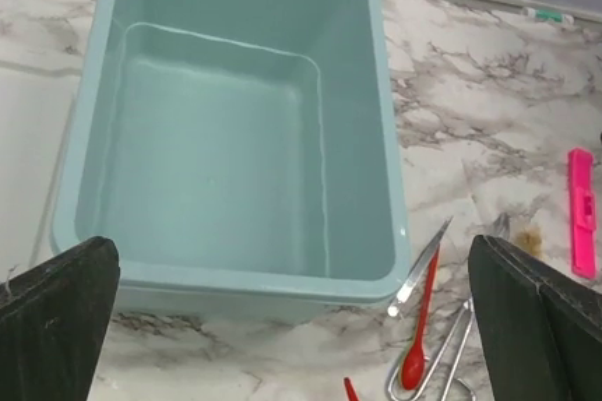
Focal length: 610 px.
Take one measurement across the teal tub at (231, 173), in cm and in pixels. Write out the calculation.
Actual size ≈ 21.2 cm
Edge pixels: (77, 100), (399, 166)
Size in pixels = √((399 − 77)² + (166 − 100)²) = 329 px
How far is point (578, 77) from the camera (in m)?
0.794
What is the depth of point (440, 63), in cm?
71.1
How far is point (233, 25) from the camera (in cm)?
54.6
